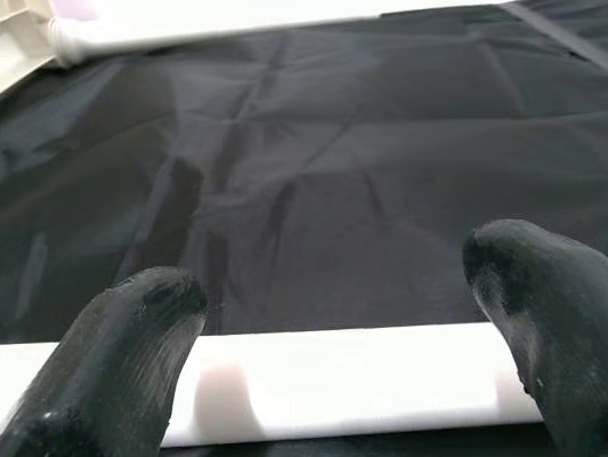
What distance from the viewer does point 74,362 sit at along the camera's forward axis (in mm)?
62

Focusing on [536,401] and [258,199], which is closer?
[536,401]

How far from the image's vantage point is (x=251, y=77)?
1.267 feet

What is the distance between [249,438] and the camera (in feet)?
0.44

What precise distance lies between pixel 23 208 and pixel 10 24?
1.025 feet

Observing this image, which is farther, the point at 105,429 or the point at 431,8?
the point at 431,8

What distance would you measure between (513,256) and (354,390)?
7.0 cm

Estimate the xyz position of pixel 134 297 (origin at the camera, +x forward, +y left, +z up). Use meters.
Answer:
(0.076, 0.028, -0.011)

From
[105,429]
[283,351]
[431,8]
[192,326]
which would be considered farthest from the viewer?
[431,8]

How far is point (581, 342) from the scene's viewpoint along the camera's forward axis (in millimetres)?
65

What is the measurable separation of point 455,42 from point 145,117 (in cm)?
28.1

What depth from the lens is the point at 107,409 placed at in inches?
2.43

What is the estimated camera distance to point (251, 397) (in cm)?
13.5

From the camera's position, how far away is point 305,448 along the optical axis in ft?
0.44

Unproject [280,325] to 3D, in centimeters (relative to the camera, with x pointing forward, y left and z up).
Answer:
(17.1, 0.9, -3.6)

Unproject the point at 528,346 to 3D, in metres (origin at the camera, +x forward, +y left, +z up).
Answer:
(0.080, -0.039, -0.020)

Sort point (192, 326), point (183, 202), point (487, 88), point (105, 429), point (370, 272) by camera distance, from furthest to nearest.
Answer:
point (487, 88)
point (183, 202)
point (370, 272)
point (192, 326)
point (105, 429)

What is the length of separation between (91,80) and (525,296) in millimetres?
433

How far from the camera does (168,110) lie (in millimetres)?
325

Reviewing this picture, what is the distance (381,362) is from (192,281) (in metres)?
0.07

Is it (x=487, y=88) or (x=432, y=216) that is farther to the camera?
(x=487, y=88)

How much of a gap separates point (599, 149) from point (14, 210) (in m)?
0.31

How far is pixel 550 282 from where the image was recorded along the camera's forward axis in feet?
0.24
